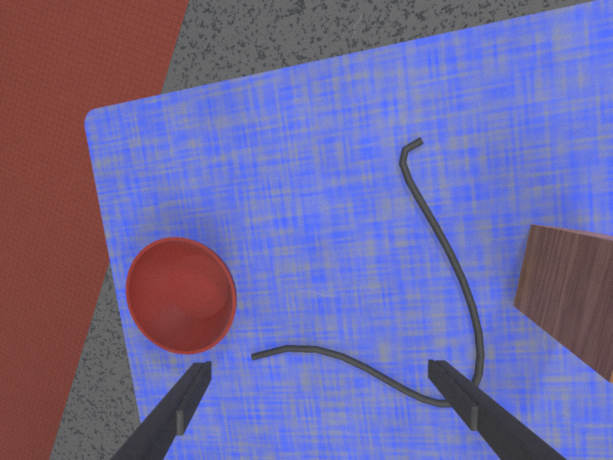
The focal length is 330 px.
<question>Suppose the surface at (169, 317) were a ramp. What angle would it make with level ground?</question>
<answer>55 deg</answer>
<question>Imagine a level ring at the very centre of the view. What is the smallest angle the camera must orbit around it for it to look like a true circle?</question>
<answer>13 deg</answer>
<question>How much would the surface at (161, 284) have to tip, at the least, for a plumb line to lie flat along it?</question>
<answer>37 deg</answer>
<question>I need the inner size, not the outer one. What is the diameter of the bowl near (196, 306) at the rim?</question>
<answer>7.9 centimetres</answer>
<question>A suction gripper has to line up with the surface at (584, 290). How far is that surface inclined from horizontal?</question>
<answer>90 deg</answer>
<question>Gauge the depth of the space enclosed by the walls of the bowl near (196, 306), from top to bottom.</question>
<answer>2.5 centimetres</answer>
